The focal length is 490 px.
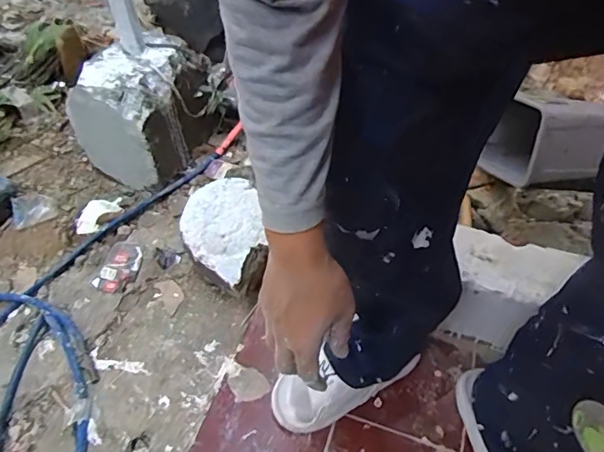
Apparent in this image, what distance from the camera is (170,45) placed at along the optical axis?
1.14 m

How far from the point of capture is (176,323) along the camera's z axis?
3.111ft

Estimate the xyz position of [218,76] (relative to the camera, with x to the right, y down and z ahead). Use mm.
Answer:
(-232, -414, 1354)

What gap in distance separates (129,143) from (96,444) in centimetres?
61.9

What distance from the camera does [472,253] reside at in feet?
2.65

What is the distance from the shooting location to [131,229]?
1106 mm

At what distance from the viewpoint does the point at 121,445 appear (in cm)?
79.6

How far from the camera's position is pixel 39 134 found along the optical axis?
1.32m

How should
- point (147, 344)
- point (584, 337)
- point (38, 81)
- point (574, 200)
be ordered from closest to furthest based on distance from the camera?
1. point (584, 337)
2. point (147, 344)
3. point (574, 200)
4. point (38, 81)

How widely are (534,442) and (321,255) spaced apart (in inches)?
18.30

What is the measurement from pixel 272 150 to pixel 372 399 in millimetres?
594

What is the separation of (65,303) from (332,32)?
86.1cm

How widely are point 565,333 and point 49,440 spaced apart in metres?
0.81

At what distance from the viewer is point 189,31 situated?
4.963ft

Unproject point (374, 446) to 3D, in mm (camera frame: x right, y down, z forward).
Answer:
(115, 351, 776)

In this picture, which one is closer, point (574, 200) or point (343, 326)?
point (343, 326)

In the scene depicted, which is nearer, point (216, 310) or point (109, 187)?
point (216, 310)

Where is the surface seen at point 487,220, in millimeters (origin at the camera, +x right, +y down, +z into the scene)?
(445, -14, 1174)

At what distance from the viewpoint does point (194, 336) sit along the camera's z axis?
922 millimetres

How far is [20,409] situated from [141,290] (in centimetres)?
29.2

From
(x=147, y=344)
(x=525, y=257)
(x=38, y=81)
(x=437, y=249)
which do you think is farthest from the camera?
(x=38, y=81)

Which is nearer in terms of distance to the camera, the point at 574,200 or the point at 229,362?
the point at 229,362

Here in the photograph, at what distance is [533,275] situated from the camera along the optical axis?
0.77 metres
